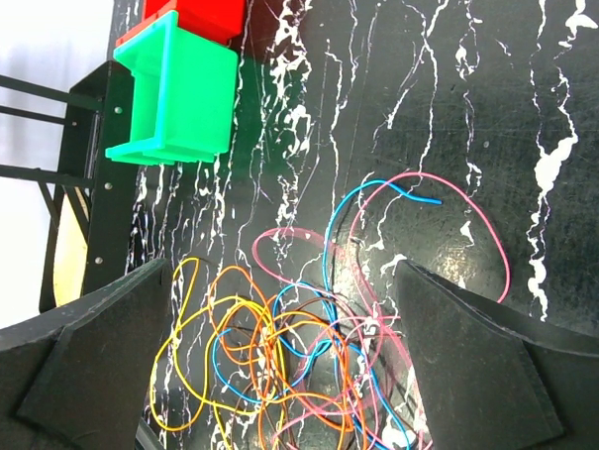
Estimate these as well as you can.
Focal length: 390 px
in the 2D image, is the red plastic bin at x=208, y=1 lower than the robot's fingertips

No.

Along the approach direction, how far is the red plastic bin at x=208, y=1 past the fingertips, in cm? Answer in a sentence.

Along the gripper's pointing direction, the red plastic bin at x=208, y=1 lies ahead of the fingertips by 30 centimeters.

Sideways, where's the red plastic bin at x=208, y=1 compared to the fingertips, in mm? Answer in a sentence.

Laterally, the red plastic bin at x=208, y=1 lies away from the gripper tips by 69 millimeters to the left.

